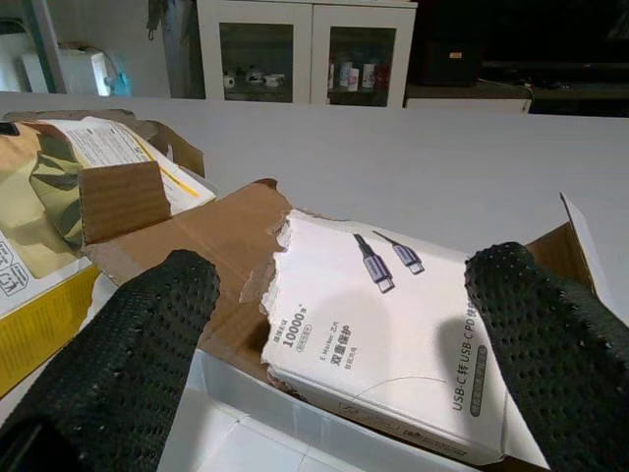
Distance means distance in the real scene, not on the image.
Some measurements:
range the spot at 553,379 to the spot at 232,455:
0.100 metres
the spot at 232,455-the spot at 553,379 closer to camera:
the spot at 553,379
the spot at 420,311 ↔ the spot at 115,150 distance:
0.180 metres
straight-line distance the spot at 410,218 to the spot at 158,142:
0.185 metres
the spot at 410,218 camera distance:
0.285 metres
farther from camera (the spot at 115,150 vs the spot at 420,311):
the spot at 115,150
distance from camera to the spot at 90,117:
0.261 metres
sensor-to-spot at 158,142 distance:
0.274 metres
